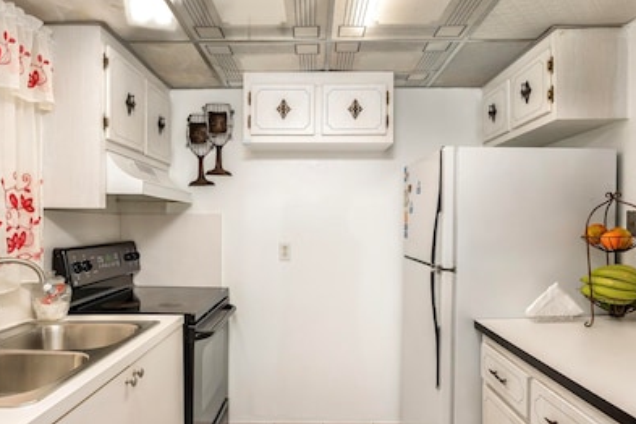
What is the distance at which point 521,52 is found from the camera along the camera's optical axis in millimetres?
2636

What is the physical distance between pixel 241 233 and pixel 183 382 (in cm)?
117

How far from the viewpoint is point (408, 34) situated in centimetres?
239

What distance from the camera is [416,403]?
2.67 meters

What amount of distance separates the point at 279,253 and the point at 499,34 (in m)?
1.73

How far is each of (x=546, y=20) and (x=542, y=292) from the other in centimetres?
116

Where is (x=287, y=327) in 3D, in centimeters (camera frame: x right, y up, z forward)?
(-20, -74, 319)

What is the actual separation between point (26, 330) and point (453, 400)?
1797mm

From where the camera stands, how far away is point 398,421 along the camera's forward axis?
3.17 m

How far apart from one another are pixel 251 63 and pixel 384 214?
1.21 meters

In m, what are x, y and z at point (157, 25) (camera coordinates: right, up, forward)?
(-0.71, 0.82, 2.23)

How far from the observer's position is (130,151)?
2488 millimetres

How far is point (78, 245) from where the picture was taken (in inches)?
101

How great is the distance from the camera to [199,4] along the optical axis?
204 centimetres

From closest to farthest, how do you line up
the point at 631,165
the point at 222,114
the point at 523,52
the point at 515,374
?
1. the point at 515,374
2. the point at 631,165
3. the point at 523,52
4. the point at 222,114

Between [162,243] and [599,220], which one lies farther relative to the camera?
[162,243]

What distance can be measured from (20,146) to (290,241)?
166 cm

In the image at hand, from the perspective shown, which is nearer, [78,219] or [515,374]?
[515,374]

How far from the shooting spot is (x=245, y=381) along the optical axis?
3166mm

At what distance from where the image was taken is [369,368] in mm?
3192

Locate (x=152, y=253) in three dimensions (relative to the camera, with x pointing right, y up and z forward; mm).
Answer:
(-1061, -268, 3195)

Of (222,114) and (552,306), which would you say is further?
(222,114)

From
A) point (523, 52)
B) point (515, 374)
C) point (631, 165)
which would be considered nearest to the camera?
point (515, 374)
